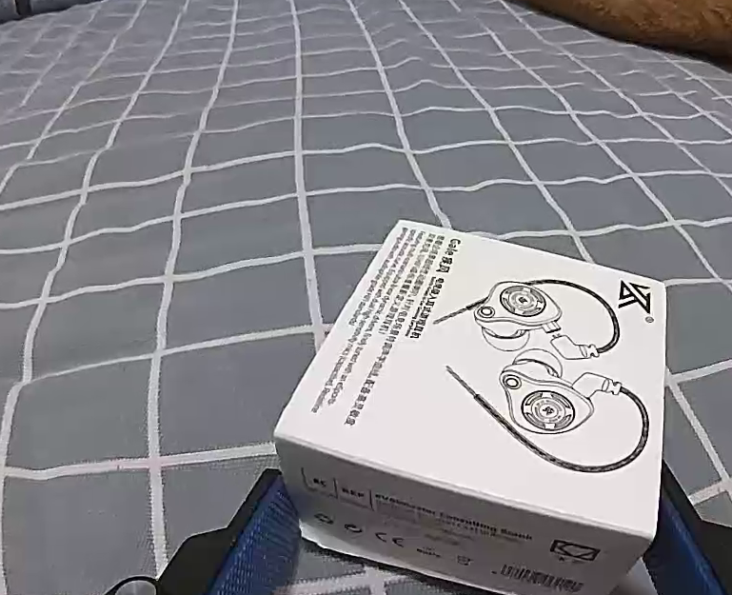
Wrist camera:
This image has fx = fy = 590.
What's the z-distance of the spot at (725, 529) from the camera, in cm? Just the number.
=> 7.8
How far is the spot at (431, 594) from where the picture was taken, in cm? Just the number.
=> 11.9
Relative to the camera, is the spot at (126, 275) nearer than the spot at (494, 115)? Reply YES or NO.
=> YES
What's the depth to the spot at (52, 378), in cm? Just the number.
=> 16.3
